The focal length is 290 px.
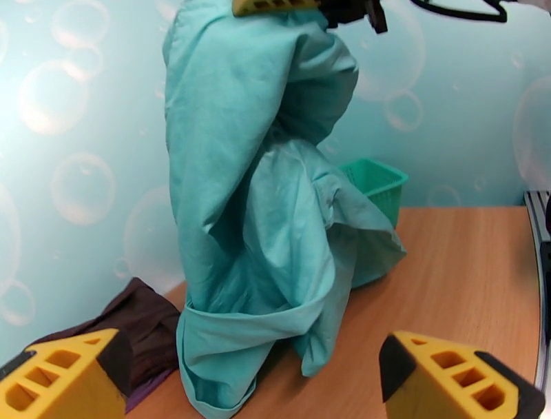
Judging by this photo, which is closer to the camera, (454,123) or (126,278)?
(454,123)

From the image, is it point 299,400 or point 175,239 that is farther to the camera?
point 175,239

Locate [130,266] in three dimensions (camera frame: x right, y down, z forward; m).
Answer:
(-0.295, 0.126, 0.611)

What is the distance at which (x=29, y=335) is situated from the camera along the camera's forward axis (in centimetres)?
42.2

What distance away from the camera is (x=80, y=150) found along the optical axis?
53.6cm

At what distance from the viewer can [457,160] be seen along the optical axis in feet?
1.733

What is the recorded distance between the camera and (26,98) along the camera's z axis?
432mm

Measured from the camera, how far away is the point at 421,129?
1.857 ft

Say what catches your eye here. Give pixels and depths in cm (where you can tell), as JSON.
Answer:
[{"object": "trousers", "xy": [262, 207]}, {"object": "tabletop", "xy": [454, 276], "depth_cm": 34.3}]

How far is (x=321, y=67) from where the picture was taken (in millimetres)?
158

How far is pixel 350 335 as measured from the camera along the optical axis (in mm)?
338

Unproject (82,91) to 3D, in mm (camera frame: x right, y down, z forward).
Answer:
(-408, -276, 527)

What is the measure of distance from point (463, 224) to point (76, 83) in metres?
0.874

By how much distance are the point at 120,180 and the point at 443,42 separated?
784 millimetres

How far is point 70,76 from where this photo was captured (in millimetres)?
502

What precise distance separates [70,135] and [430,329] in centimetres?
73.6

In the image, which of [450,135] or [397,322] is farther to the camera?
[450,135]

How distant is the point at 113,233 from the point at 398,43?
77.1 centimetres
